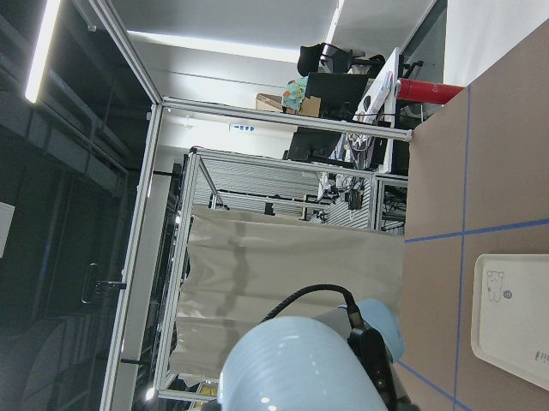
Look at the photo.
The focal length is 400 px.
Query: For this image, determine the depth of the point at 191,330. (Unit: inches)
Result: Looks like 74.3 inches.
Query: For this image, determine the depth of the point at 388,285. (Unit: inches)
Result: Looks like 76.3 inches.
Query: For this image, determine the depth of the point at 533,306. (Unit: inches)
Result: Looks like 27.8 inches.
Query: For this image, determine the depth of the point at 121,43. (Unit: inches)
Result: Looks like 39.4 inches.
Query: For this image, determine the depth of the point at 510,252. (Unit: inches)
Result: Looks like 31.3 inches.
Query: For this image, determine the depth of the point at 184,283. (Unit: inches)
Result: Looks like 74.7 inches.
